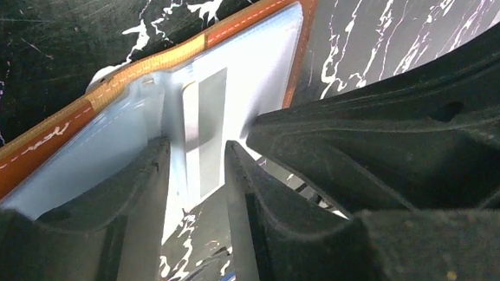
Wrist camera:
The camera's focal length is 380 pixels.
What's the distance from my viewpoint to the striped card @ (209,105)? A rough figure will do. Tell me briefly.
Answer:
0.14 m from the camera.
